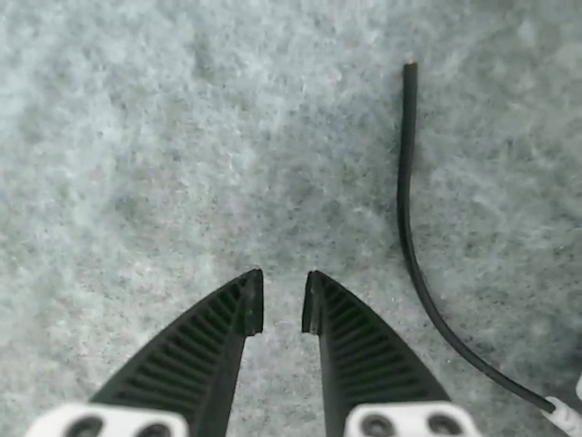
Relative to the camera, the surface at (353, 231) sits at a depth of 13.3cm.
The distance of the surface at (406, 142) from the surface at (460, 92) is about 2.1cm.
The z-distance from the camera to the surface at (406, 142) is 12.5cm.
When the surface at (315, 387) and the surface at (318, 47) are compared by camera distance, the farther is the surface at (315, 387).
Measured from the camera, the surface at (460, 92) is 12.3cm away.
